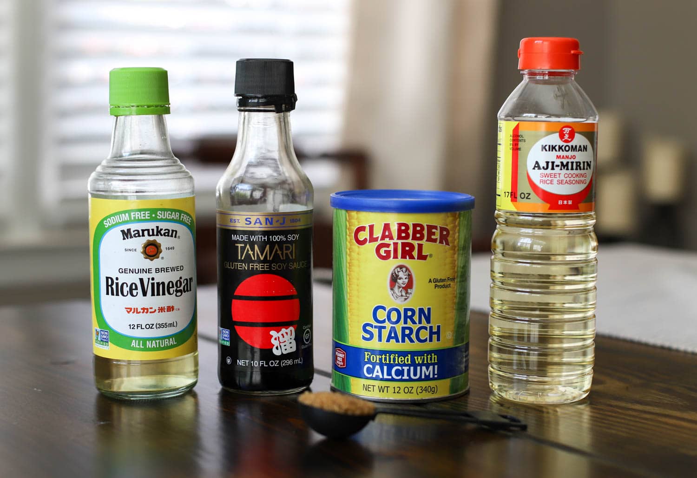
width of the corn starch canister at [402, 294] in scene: 78 millimetres
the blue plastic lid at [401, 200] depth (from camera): 713 millimetres
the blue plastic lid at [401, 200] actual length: 83 millimetres
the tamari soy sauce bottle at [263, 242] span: 196 millimetres
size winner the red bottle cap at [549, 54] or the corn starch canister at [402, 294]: the corn starch canister
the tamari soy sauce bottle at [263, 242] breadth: 54 millimetres
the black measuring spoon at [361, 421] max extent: 117 millimetres
